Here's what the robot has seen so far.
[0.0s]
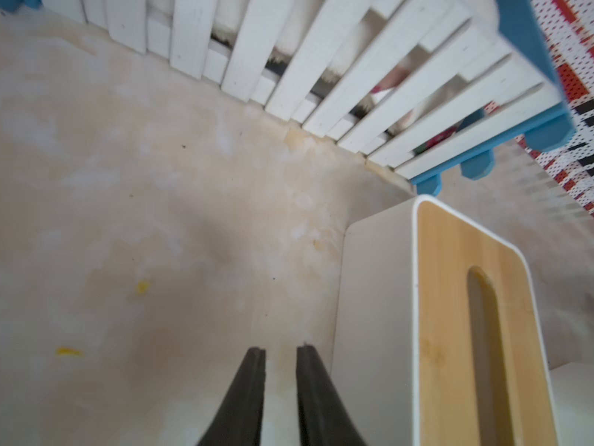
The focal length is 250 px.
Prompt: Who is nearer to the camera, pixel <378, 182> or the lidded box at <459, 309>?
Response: The lidded box at <459, 309>

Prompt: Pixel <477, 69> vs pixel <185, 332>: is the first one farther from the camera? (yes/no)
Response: Yes

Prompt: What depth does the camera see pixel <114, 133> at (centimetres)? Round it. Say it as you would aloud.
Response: Twelve centimetres

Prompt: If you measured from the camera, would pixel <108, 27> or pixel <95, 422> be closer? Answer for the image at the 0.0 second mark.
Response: Pixel <95, 422>

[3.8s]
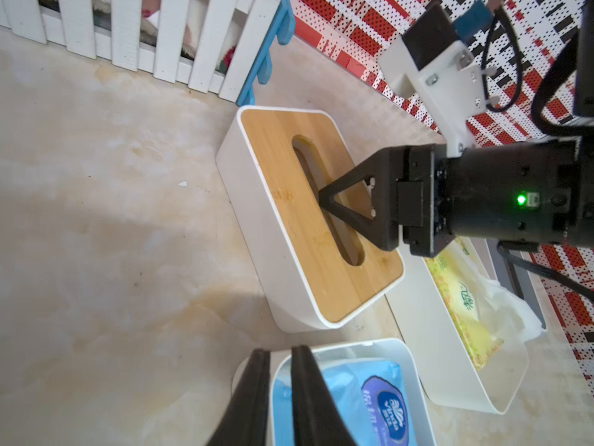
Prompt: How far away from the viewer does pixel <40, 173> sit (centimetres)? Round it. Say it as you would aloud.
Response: Fifteen centimetres

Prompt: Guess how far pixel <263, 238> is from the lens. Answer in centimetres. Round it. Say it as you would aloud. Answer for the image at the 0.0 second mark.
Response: Fifteen centimetres

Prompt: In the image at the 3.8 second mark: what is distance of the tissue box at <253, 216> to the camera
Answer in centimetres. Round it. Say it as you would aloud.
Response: Twenty centimetres

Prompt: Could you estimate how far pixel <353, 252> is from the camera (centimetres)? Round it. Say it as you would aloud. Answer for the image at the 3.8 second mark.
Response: Twenty-two centimetres

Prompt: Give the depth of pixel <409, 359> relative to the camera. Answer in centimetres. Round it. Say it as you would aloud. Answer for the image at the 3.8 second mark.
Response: Twenty centimetres

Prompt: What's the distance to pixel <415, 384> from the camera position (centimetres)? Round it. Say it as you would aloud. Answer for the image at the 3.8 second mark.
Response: Nineteen centimetres

